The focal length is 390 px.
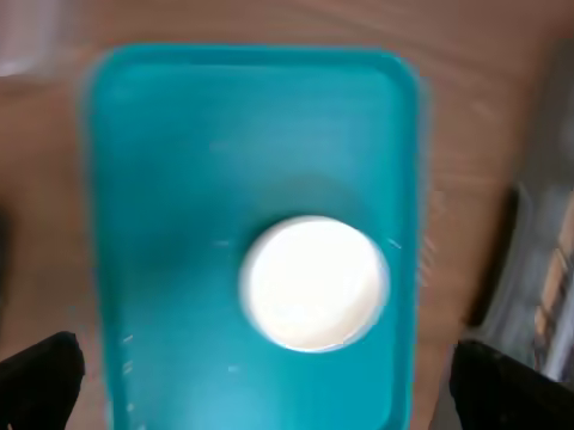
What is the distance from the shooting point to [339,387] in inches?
15.94

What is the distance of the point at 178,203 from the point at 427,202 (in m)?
0.244

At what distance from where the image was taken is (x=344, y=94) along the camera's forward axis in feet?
1.196

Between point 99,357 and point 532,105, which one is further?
point 532,105

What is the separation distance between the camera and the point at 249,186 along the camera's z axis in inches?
14.20

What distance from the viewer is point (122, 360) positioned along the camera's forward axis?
361mm

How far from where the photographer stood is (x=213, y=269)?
366mm

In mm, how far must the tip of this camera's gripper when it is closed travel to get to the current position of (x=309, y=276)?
278

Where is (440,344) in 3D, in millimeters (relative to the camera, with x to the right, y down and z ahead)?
(164, 139, 423)

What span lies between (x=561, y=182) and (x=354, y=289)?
21.3 cm

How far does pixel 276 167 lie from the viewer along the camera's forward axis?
0.363 metres

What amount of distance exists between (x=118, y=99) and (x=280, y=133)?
145 millimetres

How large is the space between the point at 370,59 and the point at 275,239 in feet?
0.621

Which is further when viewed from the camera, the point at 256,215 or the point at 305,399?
the point at 305,399

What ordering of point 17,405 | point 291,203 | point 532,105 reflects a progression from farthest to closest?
point 532,105
point 291,203
point 17,405

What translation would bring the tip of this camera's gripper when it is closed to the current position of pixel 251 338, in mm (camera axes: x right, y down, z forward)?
(-29, 88, 287)

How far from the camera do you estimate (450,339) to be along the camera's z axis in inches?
16.70

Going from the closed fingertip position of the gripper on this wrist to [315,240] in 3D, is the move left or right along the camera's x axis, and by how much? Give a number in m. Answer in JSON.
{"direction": "right", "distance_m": 0.031}

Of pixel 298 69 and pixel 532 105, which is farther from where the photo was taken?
pixel 532 105

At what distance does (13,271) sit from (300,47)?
12.96 inches

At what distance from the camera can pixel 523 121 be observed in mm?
401

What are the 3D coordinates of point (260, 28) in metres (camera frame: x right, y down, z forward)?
(-0.024, -0.167, 0.344)

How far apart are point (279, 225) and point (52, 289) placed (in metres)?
0.217

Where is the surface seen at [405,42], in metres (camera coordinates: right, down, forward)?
(0.111, -0.162, 0.369)

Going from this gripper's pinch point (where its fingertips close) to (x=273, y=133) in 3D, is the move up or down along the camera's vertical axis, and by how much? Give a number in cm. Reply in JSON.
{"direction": "up", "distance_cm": 10.9}

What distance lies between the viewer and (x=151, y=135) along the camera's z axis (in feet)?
1.110

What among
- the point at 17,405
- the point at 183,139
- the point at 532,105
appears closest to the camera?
the point at 17,405
